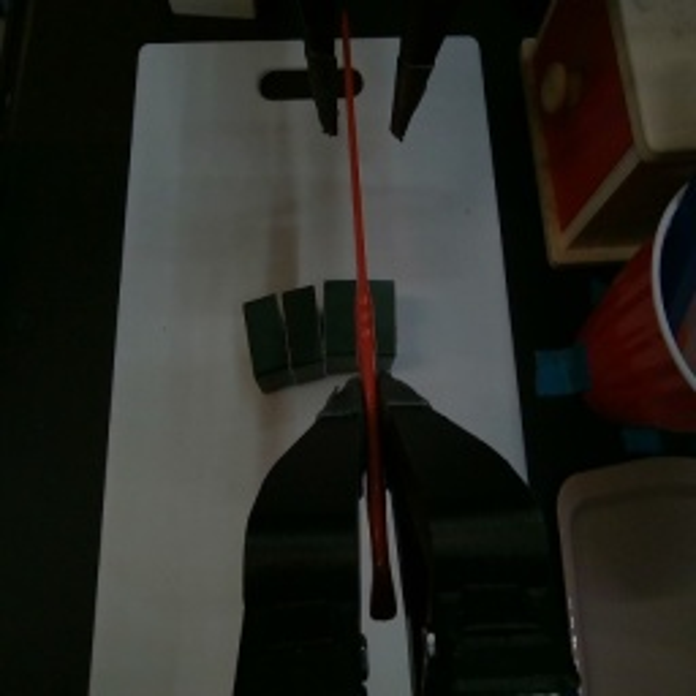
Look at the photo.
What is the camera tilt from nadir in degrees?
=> 16
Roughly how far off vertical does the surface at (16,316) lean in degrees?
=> 90
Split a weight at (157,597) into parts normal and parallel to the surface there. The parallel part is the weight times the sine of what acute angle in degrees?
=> 1
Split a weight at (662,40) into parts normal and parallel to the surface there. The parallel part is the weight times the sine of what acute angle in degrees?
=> 3
